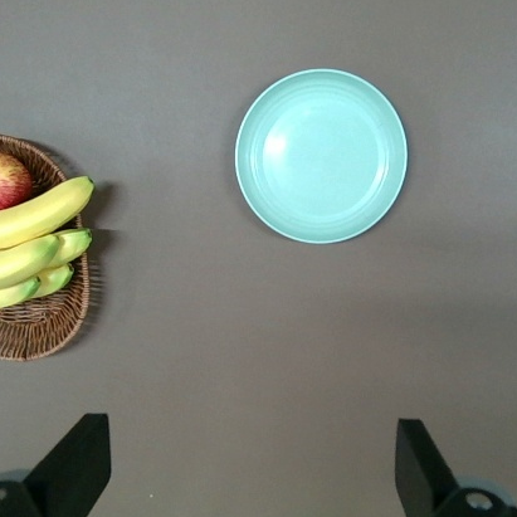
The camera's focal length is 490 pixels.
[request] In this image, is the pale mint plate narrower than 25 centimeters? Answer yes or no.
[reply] Yes
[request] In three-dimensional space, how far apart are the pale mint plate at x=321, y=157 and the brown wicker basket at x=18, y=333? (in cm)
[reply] 44.8
